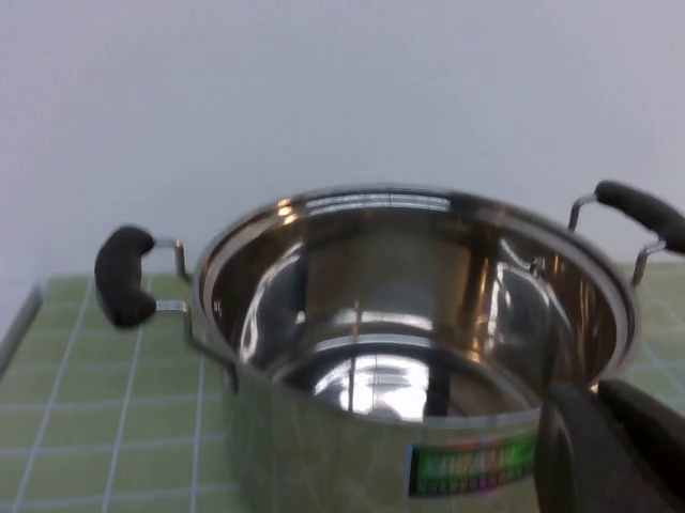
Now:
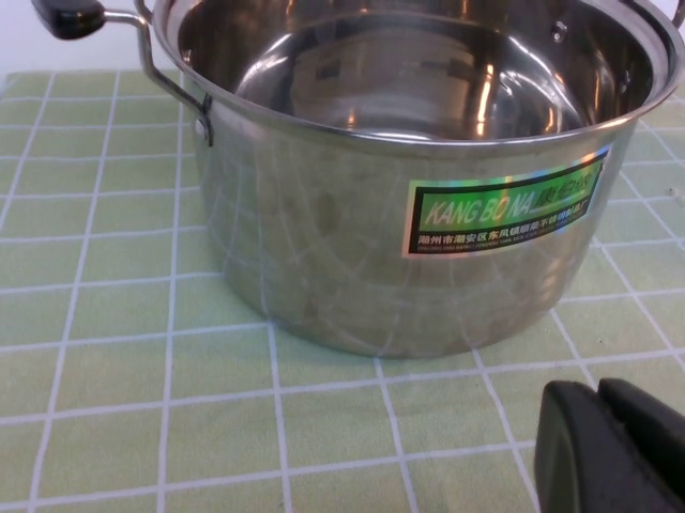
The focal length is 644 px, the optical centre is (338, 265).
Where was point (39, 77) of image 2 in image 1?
[79, 280]
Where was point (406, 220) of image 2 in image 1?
[404, 470]
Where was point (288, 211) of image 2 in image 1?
[301, 454]
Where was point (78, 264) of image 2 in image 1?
[108, 478]
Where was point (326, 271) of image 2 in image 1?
[335, 507]
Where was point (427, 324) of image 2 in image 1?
out of view
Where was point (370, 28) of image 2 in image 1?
[374, 250]
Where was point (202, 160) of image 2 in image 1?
[227, 397]
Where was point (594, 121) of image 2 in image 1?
[572, 349]
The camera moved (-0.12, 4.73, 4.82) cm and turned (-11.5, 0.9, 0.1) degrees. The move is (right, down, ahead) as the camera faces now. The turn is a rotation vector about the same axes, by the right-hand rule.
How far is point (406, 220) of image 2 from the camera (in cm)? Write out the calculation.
Same point in image 1: (404, 470)
Lens distortion: small
With the camera's turn undone = (404, 470) rotated by (11.5, -0.9, -0.1) degrees = (391, 334)
Disparity in y = 334 - 220 = 114 px
Pixels from centre = 334 - 265 = 69 px
Depth = (focal length · move down - pixels from centre · move ahead) / disparity = (644 · 4.73 - 69 · 4.82) / 114 = (3046.12 - 332.58) / 114 = 2713.54 / 114 = 23.8 cm
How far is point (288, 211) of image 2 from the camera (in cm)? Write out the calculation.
Same point in image 1: (301, 454)
Lens distortion: small
With the camera's turn undone = (301, 454) rotated by (11.5, -0.9, -0.1) degrees = (293, 320)
Disparity in y = 320 - 211 = 109 px
Pixels from centre = 320 - 265 = 55 px
Depth = (focal length · move down - pixels from centre · move ahead) / disparity = (644 · 4.73 - 55 · 4.82) / 109 = (3046.12 - 265.1) / 109 = 2781.02 / 109 = 25.5 cm
